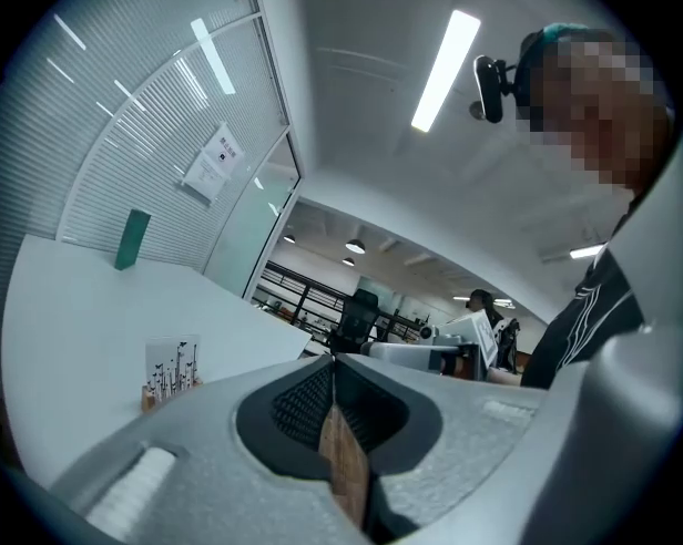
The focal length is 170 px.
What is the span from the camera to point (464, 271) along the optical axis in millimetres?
2601

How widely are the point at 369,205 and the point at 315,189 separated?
0.889m

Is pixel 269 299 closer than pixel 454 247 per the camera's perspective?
No

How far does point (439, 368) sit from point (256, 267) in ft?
7.874

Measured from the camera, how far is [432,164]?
2.372m

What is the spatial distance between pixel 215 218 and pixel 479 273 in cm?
372.9

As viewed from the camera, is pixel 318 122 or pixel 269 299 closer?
pixel 318 122

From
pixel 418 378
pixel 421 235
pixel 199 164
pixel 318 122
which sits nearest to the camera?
pixel 418 378

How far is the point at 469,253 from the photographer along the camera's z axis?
252.5 cm

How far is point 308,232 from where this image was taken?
4486 mm

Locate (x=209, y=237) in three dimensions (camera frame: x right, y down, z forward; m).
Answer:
(-1.063, -0.284, 1.123)

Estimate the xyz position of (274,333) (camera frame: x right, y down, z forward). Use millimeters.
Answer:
(-308, 284, 715)

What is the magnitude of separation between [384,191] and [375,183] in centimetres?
19.7

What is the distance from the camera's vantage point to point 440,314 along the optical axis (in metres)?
4.246

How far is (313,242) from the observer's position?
14.693 ft

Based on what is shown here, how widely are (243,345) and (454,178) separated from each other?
359.5 cm

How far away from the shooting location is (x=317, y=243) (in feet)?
14.670

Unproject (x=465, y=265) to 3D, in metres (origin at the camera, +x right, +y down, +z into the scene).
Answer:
(2.092, -0.124, 2.489)

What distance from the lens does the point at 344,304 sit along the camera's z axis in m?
2.154

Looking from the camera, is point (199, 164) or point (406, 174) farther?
point (406, 174)

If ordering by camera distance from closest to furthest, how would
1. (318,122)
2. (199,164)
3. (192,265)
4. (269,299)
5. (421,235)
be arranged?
1. (199,164)
2. (192,265)
3. (318,122)
4. (421,235)
5. (269,299)

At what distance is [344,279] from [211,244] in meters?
3.627

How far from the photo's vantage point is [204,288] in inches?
31.01
